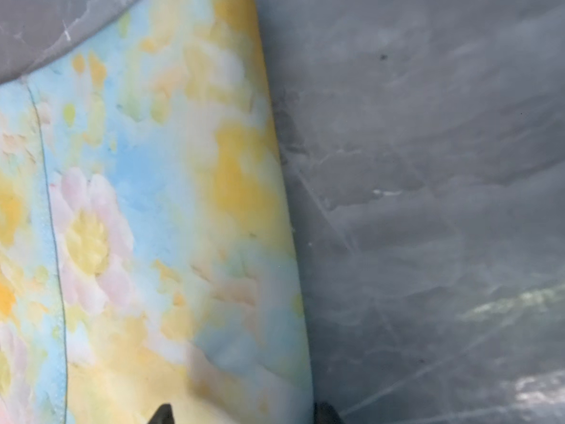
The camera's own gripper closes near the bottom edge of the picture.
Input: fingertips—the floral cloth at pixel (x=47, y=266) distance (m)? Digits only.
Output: 0.092
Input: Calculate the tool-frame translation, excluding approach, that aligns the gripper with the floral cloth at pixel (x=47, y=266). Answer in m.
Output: 0.077 to the left, 0.024 up
